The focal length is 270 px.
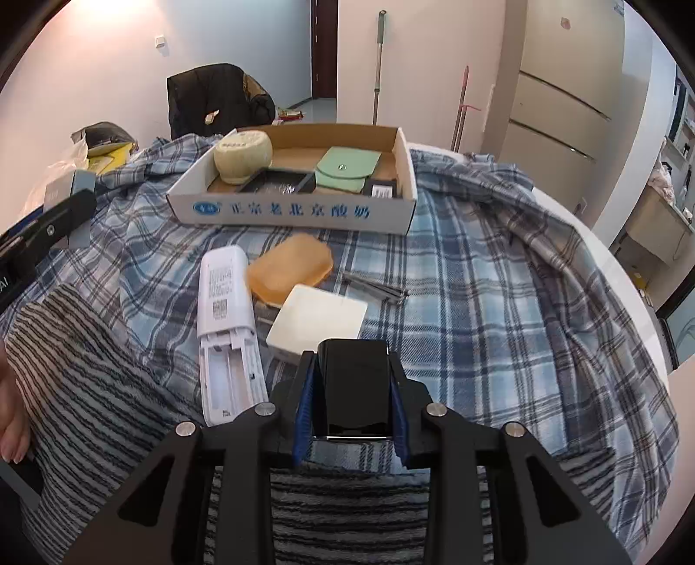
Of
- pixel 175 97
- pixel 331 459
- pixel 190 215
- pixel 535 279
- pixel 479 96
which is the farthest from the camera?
pixel 479 96

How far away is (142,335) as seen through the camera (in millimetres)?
160

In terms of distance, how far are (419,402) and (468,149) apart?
1.764 meters

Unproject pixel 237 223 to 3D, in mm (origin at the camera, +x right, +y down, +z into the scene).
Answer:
(-106, -65, 238)

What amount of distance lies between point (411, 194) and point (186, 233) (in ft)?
0.726

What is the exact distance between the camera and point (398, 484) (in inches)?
3.74

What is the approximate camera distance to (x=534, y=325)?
0.176 metres

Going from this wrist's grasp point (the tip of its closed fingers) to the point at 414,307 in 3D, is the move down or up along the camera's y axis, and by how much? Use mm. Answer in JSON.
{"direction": "up", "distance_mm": 24}

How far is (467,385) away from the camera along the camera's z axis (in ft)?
0.485

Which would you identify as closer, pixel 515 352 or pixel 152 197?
pixel 515 352

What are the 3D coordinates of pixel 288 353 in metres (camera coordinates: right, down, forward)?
(-0.032, 0.035, 0.143)

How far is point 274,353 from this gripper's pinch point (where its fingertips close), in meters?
0.048

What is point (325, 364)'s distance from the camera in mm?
105

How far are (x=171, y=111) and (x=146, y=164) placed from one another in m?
1.322

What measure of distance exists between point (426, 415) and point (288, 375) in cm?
9.7

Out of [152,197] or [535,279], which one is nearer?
[535,279]

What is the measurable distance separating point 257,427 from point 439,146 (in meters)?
1.781

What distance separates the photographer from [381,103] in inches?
52.30

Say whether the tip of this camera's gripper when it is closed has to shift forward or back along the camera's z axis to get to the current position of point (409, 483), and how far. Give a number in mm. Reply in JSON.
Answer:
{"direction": "back", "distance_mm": 33}

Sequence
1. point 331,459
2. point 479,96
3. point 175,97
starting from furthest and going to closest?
point 479,96 > point 175,97 > point 331,459

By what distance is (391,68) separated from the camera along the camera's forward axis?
44.89 inches

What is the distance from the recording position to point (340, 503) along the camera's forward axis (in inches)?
3.44

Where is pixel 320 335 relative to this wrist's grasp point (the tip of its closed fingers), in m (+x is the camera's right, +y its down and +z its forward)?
(-0.015, -0.012, 0.018)

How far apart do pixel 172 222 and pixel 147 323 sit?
0.429 feet

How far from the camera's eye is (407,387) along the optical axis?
90mm

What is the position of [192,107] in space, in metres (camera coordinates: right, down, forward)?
(-0.862, -1.024, 1.041)
